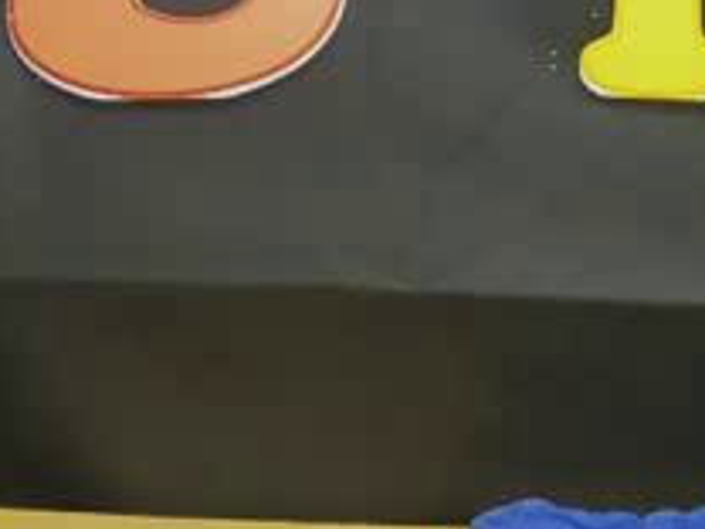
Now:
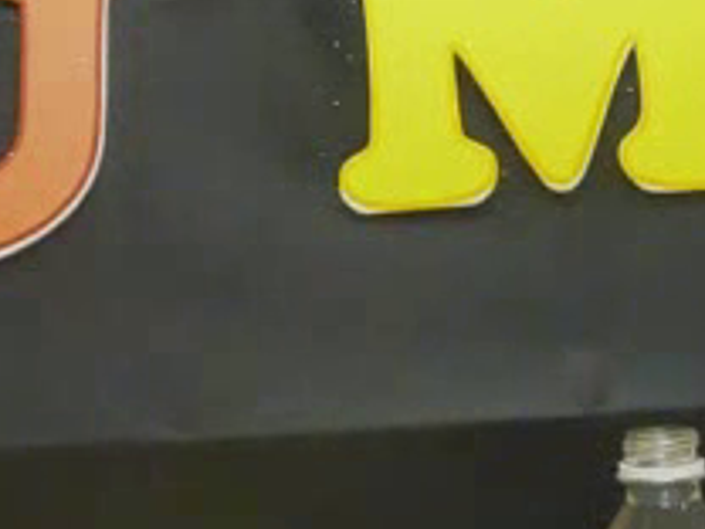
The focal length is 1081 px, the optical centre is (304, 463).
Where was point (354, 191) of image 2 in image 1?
[593, 73]
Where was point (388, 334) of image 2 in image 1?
[613, 212]
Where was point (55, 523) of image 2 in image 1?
[258, 371]
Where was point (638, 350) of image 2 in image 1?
out of view
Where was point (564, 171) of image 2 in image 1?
out of view
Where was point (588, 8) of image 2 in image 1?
out of view
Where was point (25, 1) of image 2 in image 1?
out of view
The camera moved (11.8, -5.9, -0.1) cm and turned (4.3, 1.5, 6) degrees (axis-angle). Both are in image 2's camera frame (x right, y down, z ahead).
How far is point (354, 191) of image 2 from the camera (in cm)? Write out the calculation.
Same point in image 1: (593, 73)
Lens distortion: too large to triangulate
Depth by eye ≈ 71.7 cm
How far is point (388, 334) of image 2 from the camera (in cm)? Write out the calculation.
Same point in image 1: (613, 212)
Lens distortion: too large to triangulate
Depth by eye ≈ 71.1 cm
